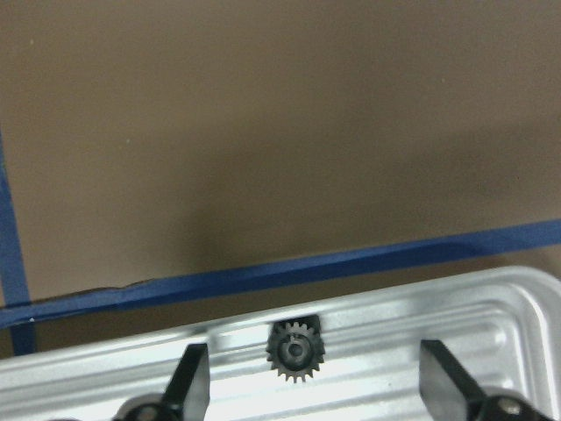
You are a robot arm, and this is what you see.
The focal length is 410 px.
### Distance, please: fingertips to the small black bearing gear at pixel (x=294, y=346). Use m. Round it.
It measures 0.02 m.

